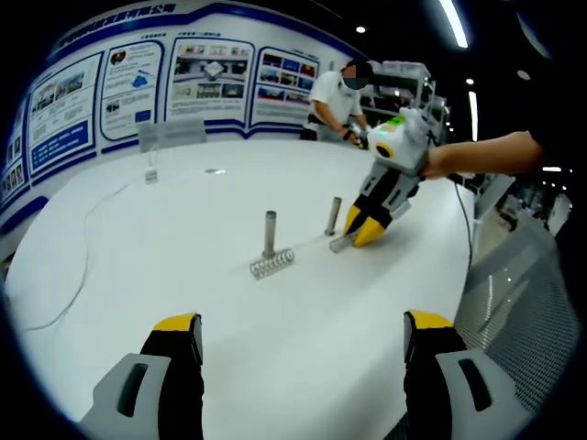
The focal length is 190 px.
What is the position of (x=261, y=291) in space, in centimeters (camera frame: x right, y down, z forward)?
(-3.8, 6.7, 18.3)

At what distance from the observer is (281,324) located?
15.6 cm

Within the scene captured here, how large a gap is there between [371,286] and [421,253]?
5.55 inches

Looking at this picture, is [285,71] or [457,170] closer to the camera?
[457,170]

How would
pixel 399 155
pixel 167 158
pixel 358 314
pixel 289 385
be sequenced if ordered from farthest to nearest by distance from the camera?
pixel 167 158 > pixel 399 155 > pixel 358 314 > pixel 289 385

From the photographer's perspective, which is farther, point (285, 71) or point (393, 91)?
point (393, 91)

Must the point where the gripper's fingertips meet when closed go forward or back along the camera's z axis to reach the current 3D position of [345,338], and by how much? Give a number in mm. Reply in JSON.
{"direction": "forward", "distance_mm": 32}

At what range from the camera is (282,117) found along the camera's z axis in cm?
227.4

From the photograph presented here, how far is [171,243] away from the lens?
0.719 feet

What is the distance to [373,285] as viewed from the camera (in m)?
0.21

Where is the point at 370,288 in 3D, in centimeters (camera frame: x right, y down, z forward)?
(8.1, 7.3, 20.4)

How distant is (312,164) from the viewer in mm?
666

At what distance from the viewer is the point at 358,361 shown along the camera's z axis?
0.13 metres

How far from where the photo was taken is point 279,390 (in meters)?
0.10

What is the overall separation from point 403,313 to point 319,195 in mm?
299

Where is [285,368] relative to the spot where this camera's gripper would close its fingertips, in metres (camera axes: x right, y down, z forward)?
(-0.014, 0.052, 0.004)

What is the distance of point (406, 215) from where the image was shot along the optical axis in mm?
401

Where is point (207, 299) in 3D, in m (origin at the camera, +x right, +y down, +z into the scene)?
(-0.089, 0.072, 0.163)

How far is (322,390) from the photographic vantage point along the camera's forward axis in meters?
0.10

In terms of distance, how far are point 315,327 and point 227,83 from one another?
2.34m

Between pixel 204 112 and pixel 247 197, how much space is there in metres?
1.97

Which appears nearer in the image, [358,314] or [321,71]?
[358,314]

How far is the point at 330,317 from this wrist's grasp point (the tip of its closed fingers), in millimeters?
64

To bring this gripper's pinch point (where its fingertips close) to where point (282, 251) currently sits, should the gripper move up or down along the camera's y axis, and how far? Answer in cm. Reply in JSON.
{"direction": "up", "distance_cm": 2.5}

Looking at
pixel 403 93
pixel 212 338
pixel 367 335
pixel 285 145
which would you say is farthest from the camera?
pixel 403 93

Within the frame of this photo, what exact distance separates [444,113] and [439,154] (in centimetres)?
352.2

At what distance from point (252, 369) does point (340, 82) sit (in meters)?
1.67
